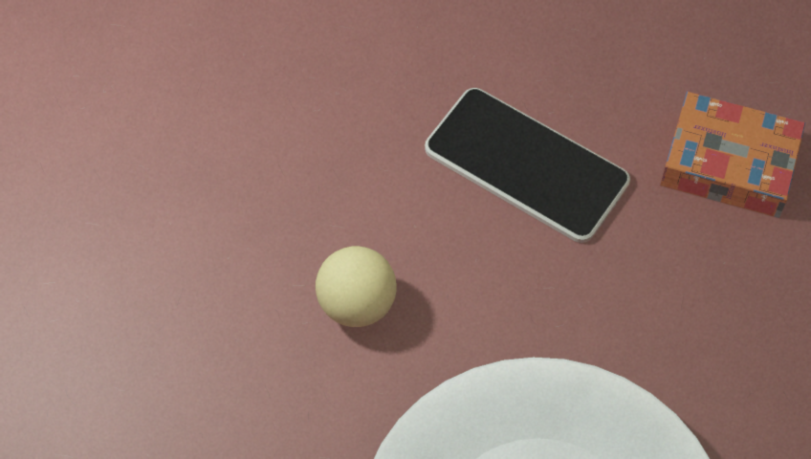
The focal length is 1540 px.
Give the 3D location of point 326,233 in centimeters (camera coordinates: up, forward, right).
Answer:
(-0.3, 113.5, -5.8)

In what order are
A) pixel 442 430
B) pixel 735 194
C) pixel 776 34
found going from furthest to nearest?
pixel 776 34
pixel 735 194
pixel 442 430

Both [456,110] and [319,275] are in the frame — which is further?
[456,110]

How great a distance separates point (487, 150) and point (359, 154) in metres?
0.097

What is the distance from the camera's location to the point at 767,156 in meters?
1.132

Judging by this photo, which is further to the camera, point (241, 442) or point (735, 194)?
point (735, 194)

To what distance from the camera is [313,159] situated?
116.6 centimetres

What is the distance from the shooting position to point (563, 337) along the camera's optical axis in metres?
1.094

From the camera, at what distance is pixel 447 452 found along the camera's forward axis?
104.4cm

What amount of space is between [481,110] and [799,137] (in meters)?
0.237

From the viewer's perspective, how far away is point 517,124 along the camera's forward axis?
3.840 ft

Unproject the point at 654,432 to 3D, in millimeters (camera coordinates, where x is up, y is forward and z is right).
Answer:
(-137, 1042, 168)

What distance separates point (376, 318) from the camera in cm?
107.2

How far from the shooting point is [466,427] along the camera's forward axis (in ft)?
3.446

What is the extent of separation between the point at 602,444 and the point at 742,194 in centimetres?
22.0

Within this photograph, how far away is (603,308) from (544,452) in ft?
0.395

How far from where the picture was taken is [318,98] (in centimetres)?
119.2
